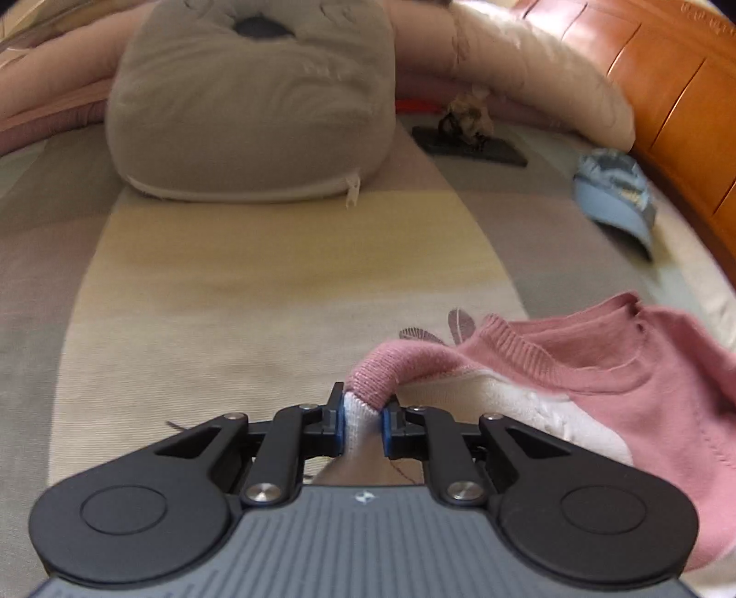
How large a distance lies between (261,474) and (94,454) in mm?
155

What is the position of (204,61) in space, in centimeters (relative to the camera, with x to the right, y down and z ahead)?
(-15.1, -23.6, 23.4)

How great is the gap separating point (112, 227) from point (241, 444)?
10.56 inches

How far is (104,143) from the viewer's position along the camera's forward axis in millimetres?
320

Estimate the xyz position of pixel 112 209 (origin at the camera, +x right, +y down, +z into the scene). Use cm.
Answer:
(-23.7, -9.6, 24.9)

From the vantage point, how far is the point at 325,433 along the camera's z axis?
98mm

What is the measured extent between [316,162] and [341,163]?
0.92 inches

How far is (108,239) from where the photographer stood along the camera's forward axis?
0.23 m

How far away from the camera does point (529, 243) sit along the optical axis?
30.7cm

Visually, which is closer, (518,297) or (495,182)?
(518,297)

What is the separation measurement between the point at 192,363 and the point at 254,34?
33.4cm

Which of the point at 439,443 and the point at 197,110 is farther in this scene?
the point at 197,110

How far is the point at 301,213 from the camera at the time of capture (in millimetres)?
279

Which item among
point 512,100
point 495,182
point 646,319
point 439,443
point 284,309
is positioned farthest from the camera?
point 512,100

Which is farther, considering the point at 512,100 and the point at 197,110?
the point at 512,100

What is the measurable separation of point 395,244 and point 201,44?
28.6 centimetres

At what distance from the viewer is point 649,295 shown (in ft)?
1.02

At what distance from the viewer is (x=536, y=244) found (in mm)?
309

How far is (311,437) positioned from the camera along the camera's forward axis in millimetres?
96

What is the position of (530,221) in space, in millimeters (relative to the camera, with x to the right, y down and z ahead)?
(180, -97, 333)

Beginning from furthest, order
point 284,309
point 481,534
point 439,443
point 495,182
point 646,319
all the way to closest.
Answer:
point 495,182, point 646,319, point 284,309, point 439,443, point 481,534

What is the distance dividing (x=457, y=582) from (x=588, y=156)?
1.972 ft

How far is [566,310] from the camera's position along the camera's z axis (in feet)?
0.86
